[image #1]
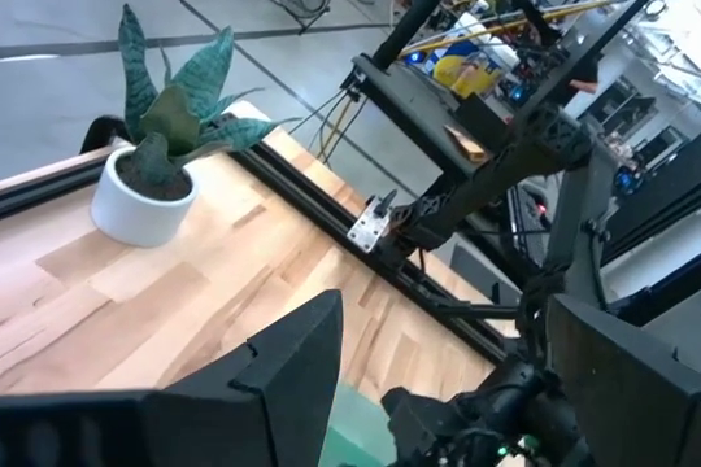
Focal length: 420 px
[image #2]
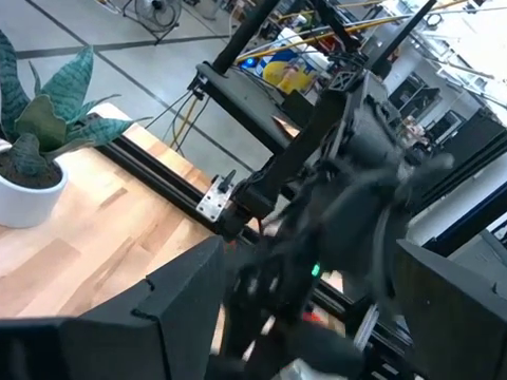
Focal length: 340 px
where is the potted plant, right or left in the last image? Left
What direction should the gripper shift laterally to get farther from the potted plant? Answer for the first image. Right
